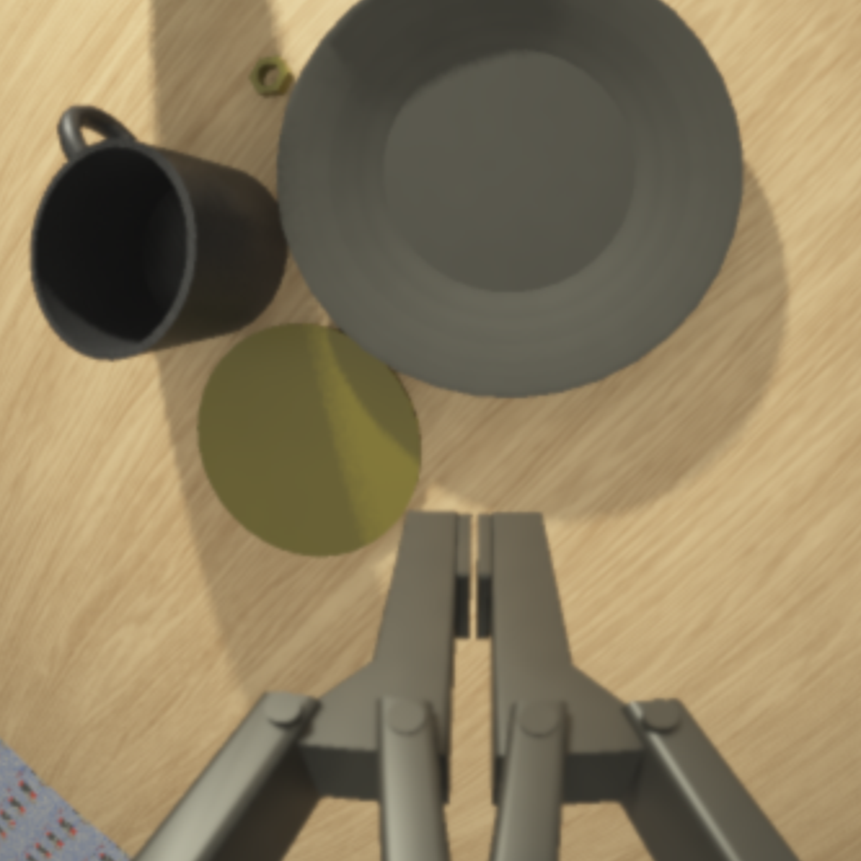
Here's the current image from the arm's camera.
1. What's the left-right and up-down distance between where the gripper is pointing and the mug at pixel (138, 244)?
left: 6.0 inches / up: 0.4 inches
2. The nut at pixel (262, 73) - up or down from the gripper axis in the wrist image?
up
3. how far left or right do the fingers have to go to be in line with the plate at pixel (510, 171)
right: 0.5 inches
